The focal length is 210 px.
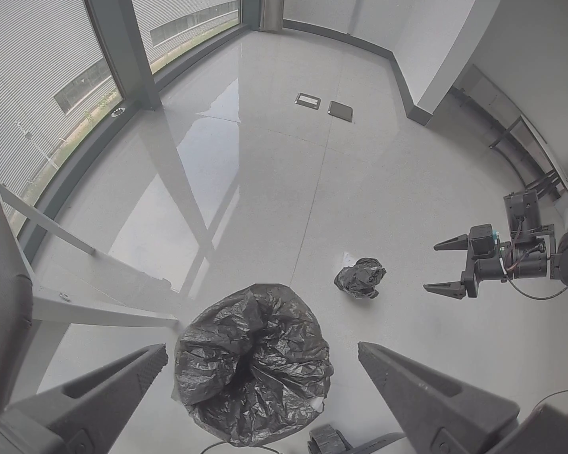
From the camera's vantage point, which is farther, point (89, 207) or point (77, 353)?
point (89, 207)

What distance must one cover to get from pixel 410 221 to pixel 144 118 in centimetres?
120.9

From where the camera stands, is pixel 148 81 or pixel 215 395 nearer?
pixel 215 395

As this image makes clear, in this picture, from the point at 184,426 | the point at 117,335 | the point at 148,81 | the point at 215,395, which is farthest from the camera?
the point at 148,81

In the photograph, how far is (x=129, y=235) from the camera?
0.52 meters

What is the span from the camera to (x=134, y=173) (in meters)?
0.62

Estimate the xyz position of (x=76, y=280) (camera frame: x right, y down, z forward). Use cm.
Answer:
(-62.9, 15.3, 42.0)

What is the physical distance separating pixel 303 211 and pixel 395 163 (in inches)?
21.26

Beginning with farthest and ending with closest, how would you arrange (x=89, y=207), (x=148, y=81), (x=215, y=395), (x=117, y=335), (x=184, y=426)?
1. (x=148, y=81)
2. (x=89, y=207)
3. (x=117, y=335)
4. (x=184, y=426)
5. (x=215, y=395)

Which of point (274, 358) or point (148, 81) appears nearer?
point (274, 358)

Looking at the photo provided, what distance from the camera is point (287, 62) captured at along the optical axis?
1.17m

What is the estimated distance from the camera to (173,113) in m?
0.79

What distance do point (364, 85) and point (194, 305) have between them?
1560 mm

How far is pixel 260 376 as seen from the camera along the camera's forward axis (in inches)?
10.94

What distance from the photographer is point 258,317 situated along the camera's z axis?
11.19 inches

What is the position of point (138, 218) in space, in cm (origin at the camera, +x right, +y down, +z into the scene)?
(-45.6, -3.7, 55.2)

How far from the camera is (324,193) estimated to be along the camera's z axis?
71.2cm

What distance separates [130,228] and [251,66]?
1.17m

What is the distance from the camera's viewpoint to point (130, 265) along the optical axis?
0.48 m

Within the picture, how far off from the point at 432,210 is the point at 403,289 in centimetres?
40.9

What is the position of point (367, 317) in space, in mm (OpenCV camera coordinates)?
(250, 258, 549)

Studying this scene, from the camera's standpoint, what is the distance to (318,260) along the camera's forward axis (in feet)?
1.97

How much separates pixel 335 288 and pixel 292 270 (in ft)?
0.45
